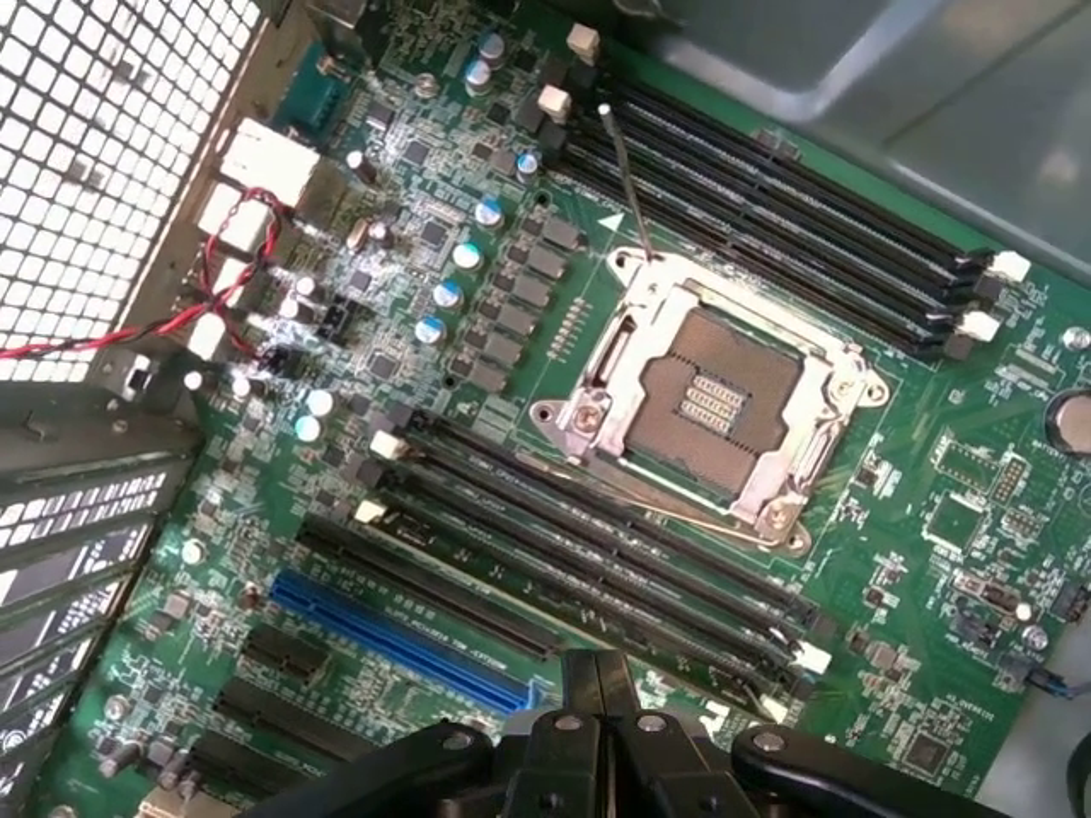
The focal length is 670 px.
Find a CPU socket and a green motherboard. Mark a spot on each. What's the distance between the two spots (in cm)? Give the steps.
CPU socket: at (710, 408), depth ≈ 22.2 cm
Green motherboard: at (938, 571), depth ≈ 22.5 cm
Offset across the image ≈ 9.6 cm
Depth offset = 22.5 − 22.2 = 0.3 cm
Total distance = √(offset across the image² + depth offset²) = √(9.6² + 0.3²) = 9.6 cm
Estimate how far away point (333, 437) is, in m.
0.222
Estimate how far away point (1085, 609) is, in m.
0.221
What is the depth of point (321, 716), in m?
0.224
